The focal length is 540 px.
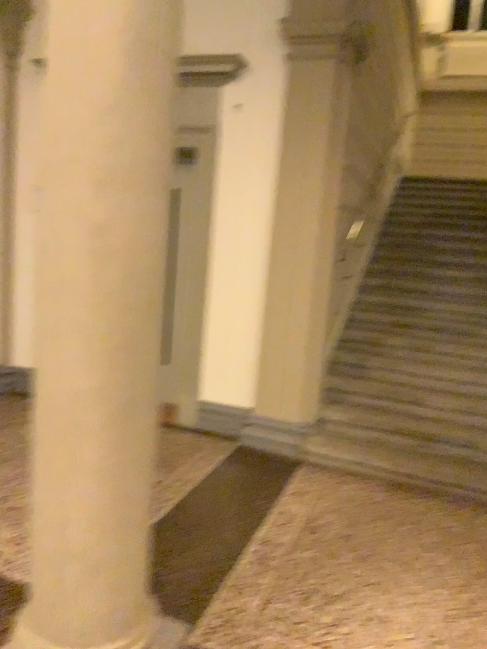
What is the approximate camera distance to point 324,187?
12.4 ft

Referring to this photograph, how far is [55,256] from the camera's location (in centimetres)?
147

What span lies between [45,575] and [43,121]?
4.25 feet

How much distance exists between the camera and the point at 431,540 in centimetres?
296

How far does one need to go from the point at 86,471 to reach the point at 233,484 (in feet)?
6.57

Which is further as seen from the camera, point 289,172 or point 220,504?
point 289,172

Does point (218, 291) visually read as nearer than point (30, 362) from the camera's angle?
No

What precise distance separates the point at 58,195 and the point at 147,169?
0.84 feet

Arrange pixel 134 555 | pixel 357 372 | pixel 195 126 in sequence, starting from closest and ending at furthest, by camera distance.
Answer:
1. pixel 134 555
2. pixel 195 126
3. pixel 357 372

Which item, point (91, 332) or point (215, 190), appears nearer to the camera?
point (91, 332)

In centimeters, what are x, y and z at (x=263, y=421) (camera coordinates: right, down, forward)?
(16, 76, 398)

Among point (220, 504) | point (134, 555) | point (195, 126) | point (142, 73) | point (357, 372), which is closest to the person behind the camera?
point (142, 73)

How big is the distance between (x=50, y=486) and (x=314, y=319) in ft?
8.57

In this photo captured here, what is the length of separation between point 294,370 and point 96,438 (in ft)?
8.14

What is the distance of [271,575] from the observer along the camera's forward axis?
2.51 metres

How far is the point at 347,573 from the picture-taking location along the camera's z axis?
102 inches

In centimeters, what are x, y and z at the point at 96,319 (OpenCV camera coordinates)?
(-41, 1, 151)

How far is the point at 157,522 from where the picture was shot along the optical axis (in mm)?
2873

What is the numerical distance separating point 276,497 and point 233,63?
9.71 feet

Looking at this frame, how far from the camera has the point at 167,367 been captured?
14.2 ft

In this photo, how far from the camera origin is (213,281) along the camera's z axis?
4090 millimetres

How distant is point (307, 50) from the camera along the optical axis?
143 inches

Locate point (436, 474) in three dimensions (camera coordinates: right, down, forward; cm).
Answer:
(129, 104, 359)
